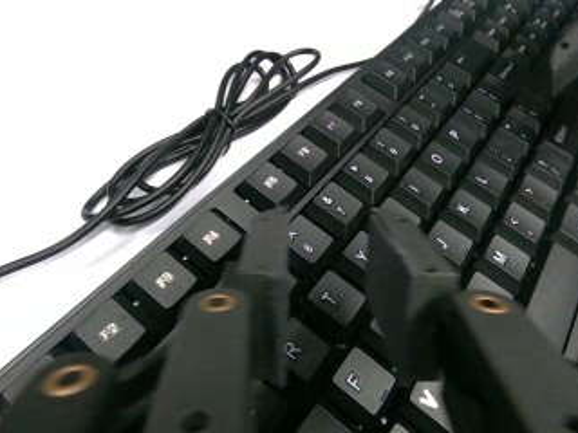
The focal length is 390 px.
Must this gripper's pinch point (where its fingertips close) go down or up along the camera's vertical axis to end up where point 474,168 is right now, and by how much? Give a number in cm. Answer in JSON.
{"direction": "up", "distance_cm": 2.7}

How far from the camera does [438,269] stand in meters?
0.072

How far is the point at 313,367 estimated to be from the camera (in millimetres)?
107

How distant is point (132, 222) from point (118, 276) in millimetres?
31

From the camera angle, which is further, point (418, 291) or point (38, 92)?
point (38, 92)

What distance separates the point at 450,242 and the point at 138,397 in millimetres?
110

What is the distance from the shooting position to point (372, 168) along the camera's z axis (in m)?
0.147

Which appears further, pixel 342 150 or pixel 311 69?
pixel 311 69

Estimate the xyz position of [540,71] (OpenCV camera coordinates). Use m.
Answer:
(0.135, -0.078, 0.206)

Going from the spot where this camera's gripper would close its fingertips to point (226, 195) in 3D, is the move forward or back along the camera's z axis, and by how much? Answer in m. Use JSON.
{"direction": "forward", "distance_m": 0.021}

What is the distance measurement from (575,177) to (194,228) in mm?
159

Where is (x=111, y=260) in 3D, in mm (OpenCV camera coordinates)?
(-62, 15, 137)

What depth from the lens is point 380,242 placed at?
8.8 centimetres

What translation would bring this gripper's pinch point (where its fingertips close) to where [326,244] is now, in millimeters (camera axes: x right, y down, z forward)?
(1, 2, 13)

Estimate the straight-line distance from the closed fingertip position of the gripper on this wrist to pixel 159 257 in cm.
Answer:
5.0

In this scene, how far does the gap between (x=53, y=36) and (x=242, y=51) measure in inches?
3.74

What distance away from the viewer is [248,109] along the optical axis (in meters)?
0.170

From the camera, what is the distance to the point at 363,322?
0.390ft

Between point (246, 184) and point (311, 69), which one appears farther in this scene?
point (311, 69)

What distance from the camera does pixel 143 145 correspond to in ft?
0.546

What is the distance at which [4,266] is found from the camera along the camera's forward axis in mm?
122

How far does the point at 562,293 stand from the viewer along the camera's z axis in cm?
13.2

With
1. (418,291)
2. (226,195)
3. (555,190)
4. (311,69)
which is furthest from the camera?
(311,69)

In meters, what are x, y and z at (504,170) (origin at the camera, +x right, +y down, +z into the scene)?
(0.088, -0.019, 0.158)

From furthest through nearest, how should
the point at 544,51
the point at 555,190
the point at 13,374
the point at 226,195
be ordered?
the point at 544,51 > the point at 555,190 > the point at 226,195 > the point at 13,374

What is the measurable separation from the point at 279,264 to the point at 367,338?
5.2 cm

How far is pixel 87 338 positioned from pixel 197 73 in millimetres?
139
